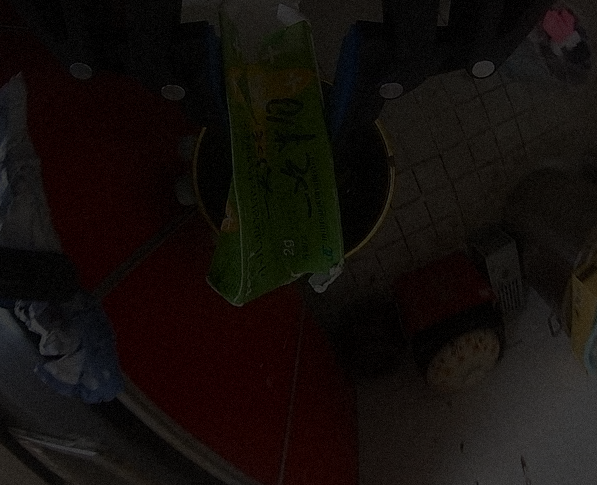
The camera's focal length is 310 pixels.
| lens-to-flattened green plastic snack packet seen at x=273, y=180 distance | 0.10 meters |
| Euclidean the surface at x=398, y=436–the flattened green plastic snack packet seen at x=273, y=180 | 0.91 meters |
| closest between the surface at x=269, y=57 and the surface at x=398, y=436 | the surface at x=269, y=57 |
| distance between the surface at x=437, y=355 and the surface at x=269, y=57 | 0.78 meters |
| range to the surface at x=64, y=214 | 0.26 meters |
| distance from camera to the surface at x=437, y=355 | 0.69 meters |
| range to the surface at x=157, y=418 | 0.26 meters |
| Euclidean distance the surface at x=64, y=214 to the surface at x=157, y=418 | 0.24 meters |
